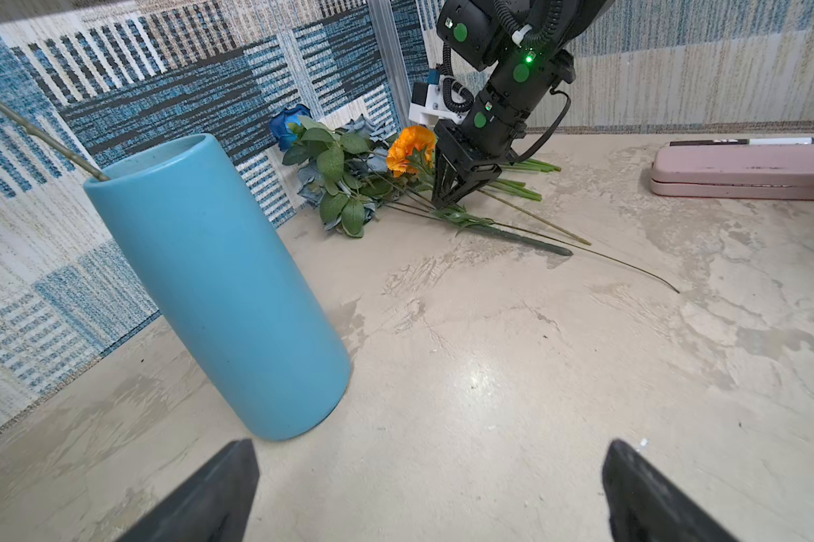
real length of the blue vase @ <194, 233> in metres? Tell me briefly.
Answer:
I make the blue vase @ <194, 233> about 0.223 meters.
